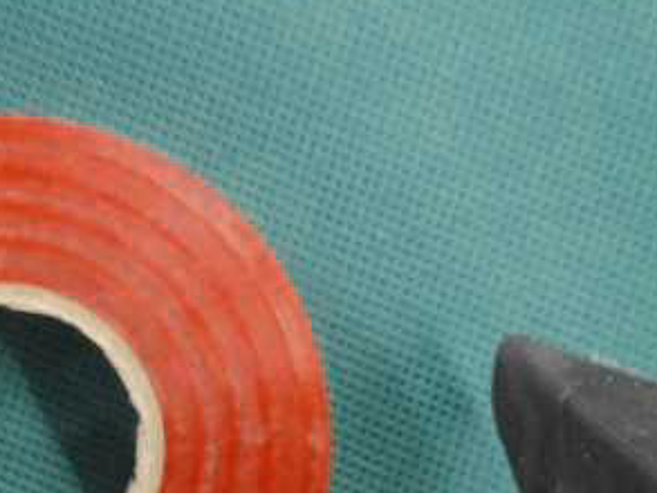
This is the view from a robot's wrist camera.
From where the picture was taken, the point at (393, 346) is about 7.0 inches away.
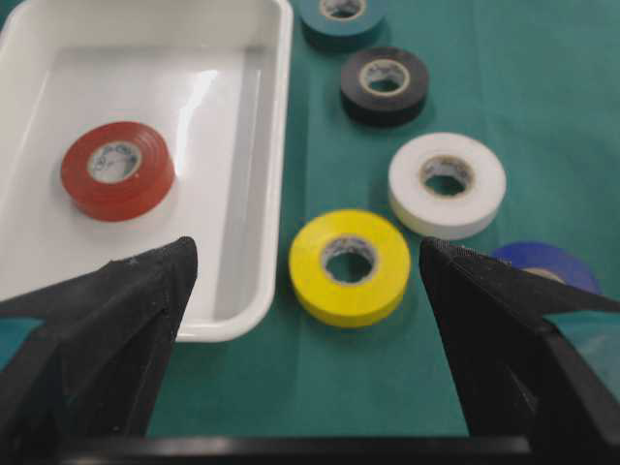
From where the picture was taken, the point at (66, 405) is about 3.6 inches away.
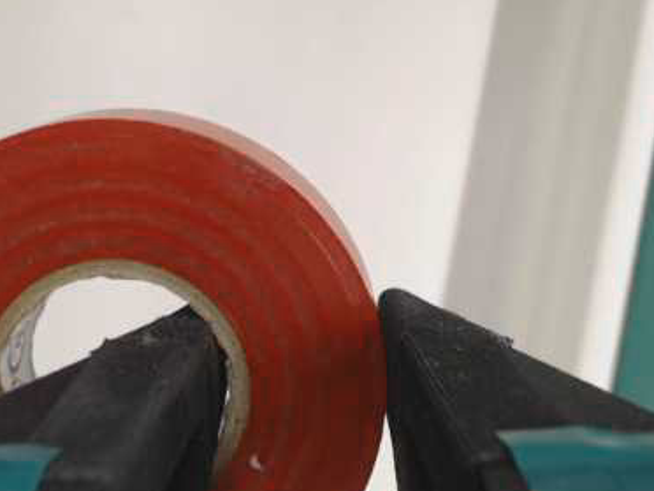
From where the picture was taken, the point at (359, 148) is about 12.9 inches away.
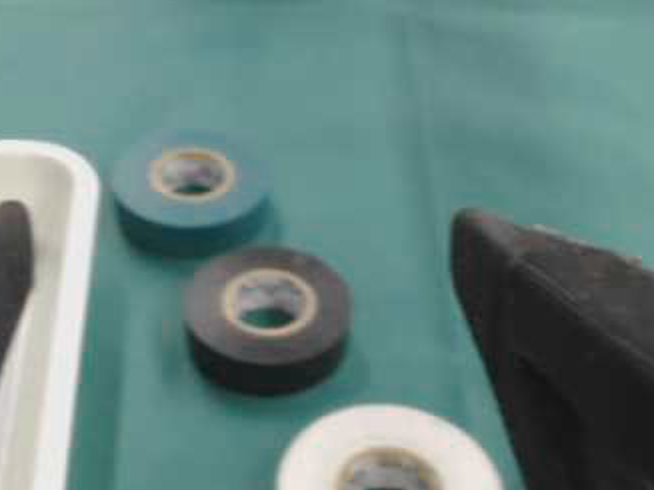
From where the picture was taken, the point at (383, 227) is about 22.8 inches away.
